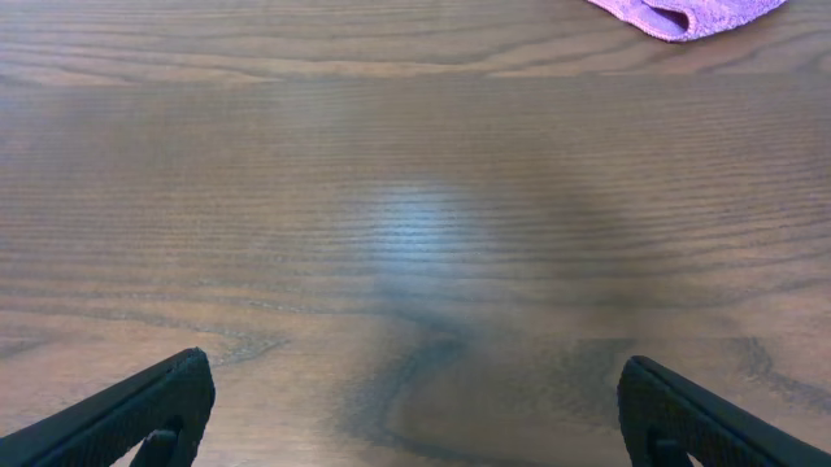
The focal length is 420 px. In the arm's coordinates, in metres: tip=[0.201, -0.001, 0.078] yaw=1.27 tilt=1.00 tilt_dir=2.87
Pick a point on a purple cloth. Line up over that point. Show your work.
Purple cloth: at (677, 20)
Spot straight below the gripper: (422, 437)
Offset right in the image ~ 0.187 m
Offset up in the image ~ 0.269 m
Image right, in the arm's axes = (cos(yaw), sin(yaw)) = (cos(1.27), sin(1.27)) = (0.296, 0.955)
Image up, in the arm's axes = (-sin(yaw), cos(yaw)) = (-0.955, 0.296)
Move = offset right * image right + offset up * image up = 0.187 * (0.296, 0.955) + 0.269 * (-0.955, 0.296) = (-0.202, 0.258) m
Target = tip + move = (0.201, -0.001) + (-0.202, 0.258) = (-0.001, 0.257) m
Distance to move = sqrt((-0.202)**2 + 0.258**2) = 0.328 m
Lined up before the move (within 0.02 m)? 0.328 >= 0.02, so no
